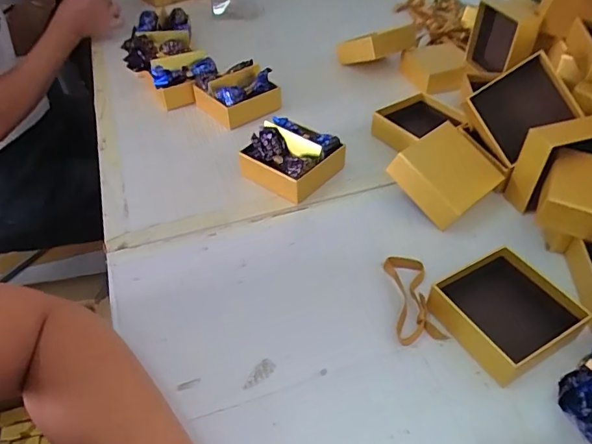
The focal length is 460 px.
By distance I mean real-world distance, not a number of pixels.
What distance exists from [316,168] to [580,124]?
0.27 metres

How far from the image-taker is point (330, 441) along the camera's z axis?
1.062 ft

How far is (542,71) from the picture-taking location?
0.47 m

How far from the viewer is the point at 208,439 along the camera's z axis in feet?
1.08

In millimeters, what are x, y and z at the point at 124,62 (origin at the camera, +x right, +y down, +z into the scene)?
(-251, -234, 681)

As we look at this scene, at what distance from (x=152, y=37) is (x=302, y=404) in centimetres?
59.7

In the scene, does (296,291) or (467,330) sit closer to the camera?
(467,330)

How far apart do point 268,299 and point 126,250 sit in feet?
0.50

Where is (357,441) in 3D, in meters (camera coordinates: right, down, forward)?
(0.043, 0.152, 0.322)

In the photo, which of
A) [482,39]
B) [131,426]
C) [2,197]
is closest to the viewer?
[131,426]

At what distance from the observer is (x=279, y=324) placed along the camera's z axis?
0.40 metres

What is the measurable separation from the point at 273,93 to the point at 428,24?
0.34m

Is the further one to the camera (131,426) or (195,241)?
(195,241)

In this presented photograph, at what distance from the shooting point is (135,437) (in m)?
0.28

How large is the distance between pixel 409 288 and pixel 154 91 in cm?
49.2

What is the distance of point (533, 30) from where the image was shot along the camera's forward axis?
54.6 cm

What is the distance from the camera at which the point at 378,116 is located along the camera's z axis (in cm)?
56.3

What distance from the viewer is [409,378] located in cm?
36.0

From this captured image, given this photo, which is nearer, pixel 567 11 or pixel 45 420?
pixel 45 420

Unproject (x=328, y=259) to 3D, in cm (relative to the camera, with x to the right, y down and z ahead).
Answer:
(3.1, 3.7, 44.7)

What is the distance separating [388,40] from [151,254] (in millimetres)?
470

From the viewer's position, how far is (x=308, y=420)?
336 mm

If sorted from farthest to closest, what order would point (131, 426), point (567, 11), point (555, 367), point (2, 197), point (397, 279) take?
point (2, 197)
point (567, 11)
point (397, 279)
point (555, 367)
point (131, 426)
